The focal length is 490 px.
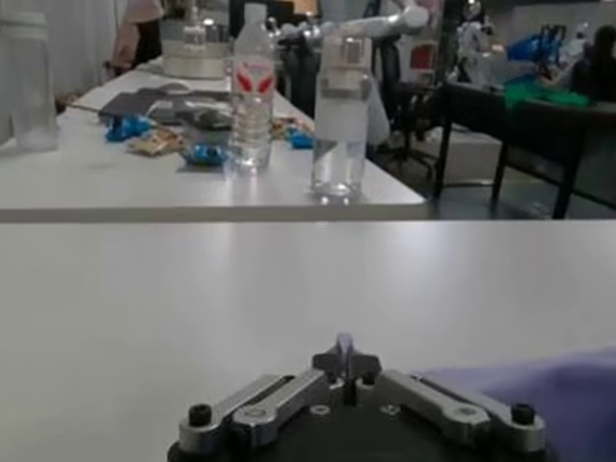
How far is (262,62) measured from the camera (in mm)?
696

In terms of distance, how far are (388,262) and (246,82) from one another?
0.39m

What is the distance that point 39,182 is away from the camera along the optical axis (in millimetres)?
605

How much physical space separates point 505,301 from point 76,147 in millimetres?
689

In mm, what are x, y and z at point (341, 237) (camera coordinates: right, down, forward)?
(34, 7, 498)

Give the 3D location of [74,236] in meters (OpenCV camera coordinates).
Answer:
(-0.220, 0.005, 0.462)

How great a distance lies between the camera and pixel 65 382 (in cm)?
27.4

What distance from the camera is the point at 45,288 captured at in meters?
0.37

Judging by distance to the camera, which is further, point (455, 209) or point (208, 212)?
point (455, 209)

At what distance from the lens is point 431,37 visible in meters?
5.08

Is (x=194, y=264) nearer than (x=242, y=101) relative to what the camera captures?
Yes

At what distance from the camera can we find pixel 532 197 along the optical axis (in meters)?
3.46

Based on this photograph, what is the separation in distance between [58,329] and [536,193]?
12.356 feet

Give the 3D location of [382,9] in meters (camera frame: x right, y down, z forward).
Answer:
(0.316, -0.931, 2.070)

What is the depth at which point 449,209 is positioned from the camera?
313.8 cm

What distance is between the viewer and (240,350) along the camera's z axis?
31.3cm

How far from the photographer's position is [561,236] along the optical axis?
542 mm

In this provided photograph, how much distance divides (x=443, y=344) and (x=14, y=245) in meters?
0.37

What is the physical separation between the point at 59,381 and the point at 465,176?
12.550ft

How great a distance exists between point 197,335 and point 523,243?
36.0 cm

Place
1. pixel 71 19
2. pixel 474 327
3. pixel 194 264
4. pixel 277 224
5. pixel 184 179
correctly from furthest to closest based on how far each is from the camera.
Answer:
1. pixel 71 19
2. pixel 184 179
3. pixel 277 224
4. pixel 194 264
5. pixel 474 327

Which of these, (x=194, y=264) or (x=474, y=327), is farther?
(x=194, y=264)

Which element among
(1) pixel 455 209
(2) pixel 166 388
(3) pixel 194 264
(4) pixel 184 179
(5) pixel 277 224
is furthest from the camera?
(1) pixel 455 209
